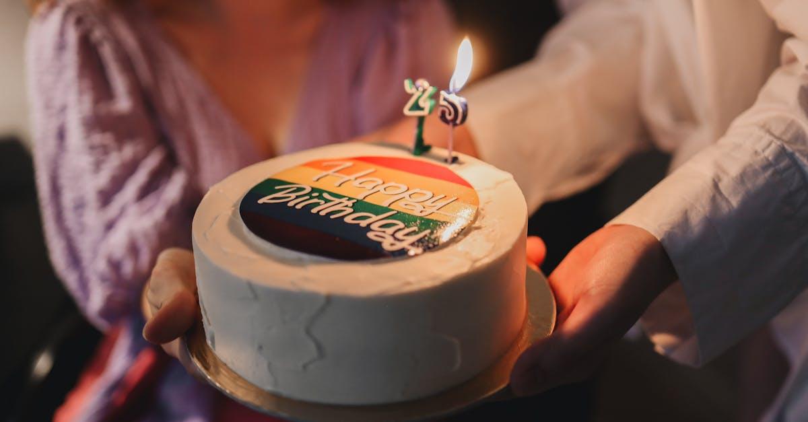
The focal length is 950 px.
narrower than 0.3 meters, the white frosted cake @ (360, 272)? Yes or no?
Yes
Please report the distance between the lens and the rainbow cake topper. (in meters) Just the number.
0.515
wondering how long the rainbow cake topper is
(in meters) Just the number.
0.130
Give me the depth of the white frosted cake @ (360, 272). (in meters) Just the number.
0.475
